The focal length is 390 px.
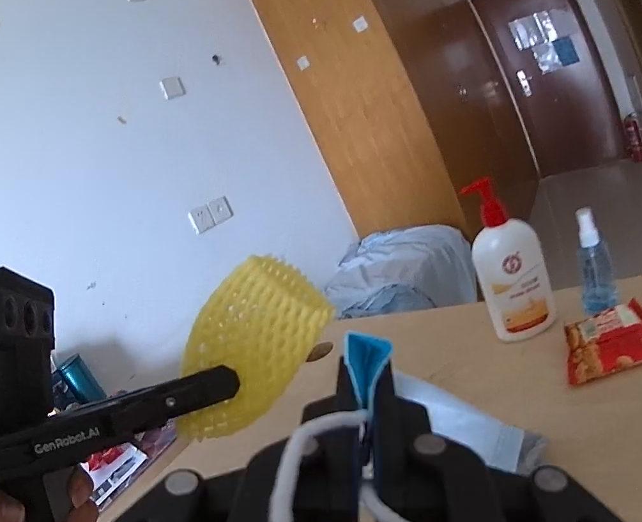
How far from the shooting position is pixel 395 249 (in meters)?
1.697

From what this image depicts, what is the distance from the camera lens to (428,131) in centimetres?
156.9

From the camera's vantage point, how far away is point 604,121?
113.32 inches

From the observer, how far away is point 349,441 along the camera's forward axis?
3.17 inches

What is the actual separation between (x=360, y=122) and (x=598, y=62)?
285.5cm

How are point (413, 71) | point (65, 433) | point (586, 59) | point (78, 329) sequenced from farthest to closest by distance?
point (586, 59)
point (413, 71)
point (78, 329)
point (65, 433)

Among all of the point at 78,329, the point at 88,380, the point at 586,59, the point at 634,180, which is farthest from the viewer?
the point at 586,59

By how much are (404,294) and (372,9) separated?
1217mm

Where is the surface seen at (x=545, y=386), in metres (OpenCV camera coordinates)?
(0.224, 0.128, 0.334)

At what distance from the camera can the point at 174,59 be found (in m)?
1.359

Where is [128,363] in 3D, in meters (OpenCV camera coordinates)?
(-0.607, 0.311, 1.089)

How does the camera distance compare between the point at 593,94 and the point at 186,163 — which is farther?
the point at 593,94

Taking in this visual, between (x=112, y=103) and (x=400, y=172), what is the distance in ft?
4.120

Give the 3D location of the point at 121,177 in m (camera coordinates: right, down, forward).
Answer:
(-0.673, -0.277, 1.167)

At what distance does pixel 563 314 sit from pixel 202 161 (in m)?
1.330

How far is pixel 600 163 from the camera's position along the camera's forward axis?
3080mm

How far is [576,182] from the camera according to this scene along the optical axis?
2949 mm

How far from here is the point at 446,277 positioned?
5.006ft

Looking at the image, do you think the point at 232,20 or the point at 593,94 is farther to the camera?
the point at 593,94

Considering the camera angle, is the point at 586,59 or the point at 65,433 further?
the point at 586,59

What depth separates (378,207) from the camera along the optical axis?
1.891 m

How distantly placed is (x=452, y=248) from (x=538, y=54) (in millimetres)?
2831

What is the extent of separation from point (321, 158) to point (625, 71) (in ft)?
9.685
